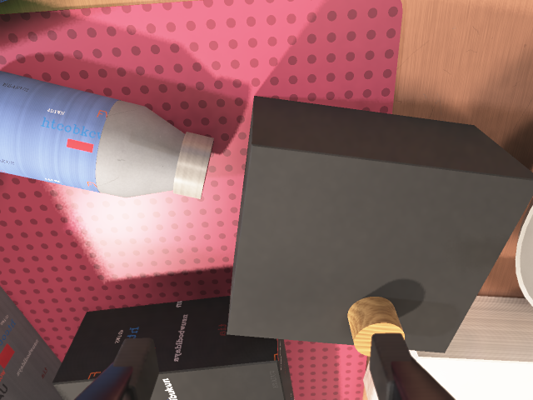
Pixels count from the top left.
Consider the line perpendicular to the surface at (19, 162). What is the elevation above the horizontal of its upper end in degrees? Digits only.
74
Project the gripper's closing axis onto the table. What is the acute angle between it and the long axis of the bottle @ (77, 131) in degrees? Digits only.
17
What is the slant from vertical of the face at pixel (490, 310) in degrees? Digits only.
0
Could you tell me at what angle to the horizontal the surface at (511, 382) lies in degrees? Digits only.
0
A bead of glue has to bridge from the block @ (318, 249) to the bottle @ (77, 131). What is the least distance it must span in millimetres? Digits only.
17
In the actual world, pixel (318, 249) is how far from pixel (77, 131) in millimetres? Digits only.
111
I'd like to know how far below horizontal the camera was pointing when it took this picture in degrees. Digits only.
59
